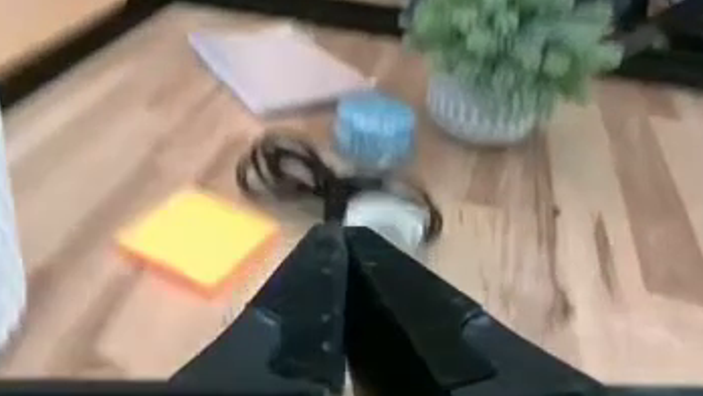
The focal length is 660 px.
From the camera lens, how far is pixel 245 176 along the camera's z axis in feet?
1.55

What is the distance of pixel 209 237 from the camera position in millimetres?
410

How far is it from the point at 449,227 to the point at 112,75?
1.149 feet

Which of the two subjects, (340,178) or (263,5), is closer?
(340,178)

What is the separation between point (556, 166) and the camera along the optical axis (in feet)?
1.80

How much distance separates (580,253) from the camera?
1.492ft

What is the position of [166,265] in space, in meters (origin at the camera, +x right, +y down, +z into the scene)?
(-0.110, 0.040, 0.383)

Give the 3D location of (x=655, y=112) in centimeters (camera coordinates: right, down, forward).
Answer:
(28.9, -8.4, 66.1)

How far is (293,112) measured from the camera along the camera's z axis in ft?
1.88

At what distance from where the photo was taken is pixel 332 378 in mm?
62

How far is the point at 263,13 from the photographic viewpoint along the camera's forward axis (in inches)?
30.50

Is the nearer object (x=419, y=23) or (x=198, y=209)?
(x=198, y=209)

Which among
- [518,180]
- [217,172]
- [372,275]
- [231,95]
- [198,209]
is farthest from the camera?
[231,95]

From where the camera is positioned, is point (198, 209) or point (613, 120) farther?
point (613, 120)

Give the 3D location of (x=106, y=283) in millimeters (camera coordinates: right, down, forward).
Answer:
(-142, 50, 368)

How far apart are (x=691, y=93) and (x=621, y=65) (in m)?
0.07

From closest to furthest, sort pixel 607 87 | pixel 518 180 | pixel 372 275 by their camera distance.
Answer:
pixel 372 275 < pixel 518 180 < pixel 607 87

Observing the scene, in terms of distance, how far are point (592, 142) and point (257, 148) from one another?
29.7cm

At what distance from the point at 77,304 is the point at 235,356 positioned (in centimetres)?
32.2

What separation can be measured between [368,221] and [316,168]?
0.13 meters

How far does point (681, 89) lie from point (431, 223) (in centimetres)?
41.6

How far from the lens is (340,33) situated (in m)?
0.75

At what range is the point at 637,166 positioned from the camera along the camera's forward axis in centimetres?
56.5
